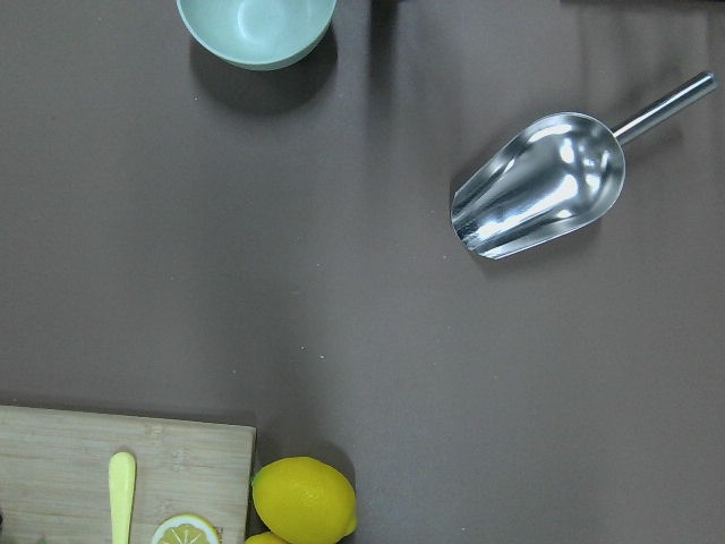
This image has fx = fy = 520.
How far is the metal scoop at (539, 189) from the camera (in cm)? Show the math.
Actual size ≈ 20.3 cm
Opposite edges: (465, 245), (663, 97)
Size in the image = √((663 − 465)² + (245 − 97)²) = 247 px
Distance = focal length × actual size ÷ size in the image = 520 × 20.3 ÷ 247 = 42.7 cm
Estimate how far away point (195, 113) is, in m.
0.48
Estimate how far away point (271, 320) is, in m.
0.47
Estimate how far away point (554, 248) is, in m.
0.48
